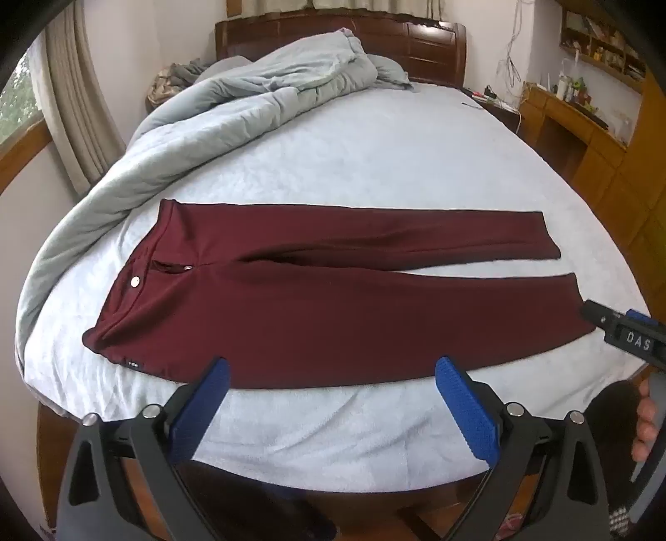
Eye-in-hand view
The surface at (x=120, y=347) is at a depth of 271 mm.
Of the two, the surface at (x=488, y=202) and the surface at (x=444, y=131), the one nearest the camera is the surface at (x=488, y=202).
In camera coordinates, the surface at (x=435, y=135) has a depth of 713 mm.
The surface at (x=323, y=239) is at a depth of 408 mm.
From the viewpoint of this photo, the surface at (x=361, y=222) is 451 mm away.
